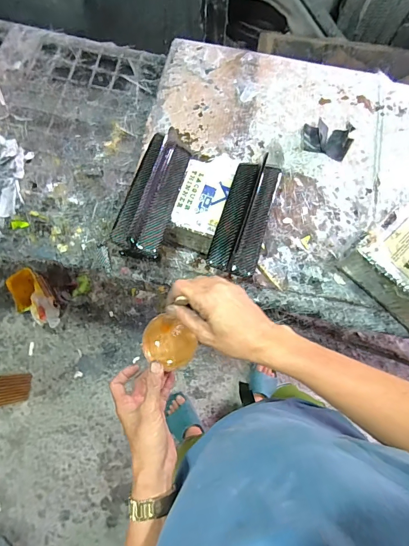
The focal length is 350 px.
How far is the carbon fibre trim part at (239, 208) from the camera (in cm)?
68.1
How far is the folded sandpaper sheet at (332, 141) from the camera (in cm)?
86.7
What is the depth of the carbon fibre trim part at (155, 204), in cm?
69.2
